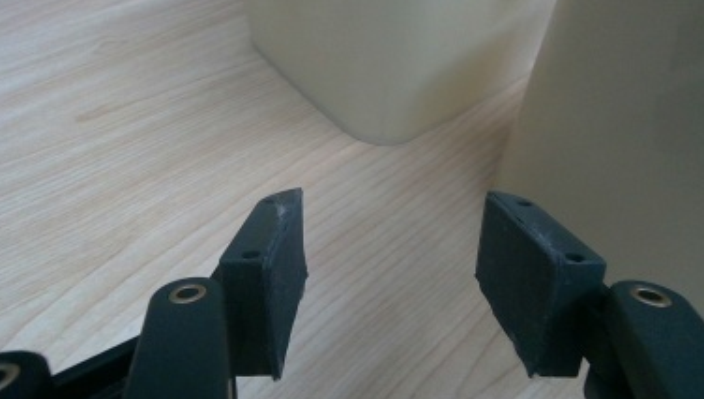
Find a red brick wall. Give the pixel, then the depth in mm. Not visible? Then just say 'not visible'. not visible
